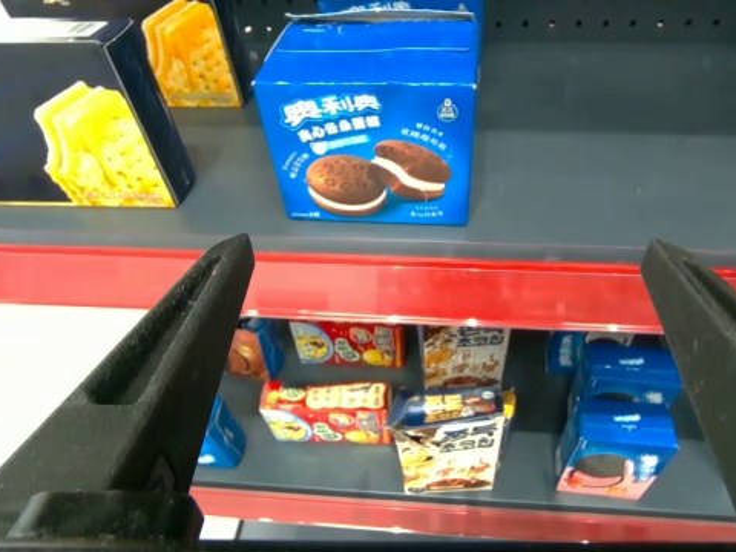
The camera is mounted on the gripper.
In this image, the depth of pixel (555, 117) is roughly 0.350m.
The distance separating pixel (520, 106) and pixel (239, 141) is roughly 0.201m.
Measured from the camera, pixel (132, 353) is 0.089m away.
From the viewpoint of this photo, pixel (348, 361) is 0.683m away.
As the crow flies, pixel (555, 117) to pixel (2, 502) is 0.366m.
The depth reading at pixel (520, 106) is 0.363m.
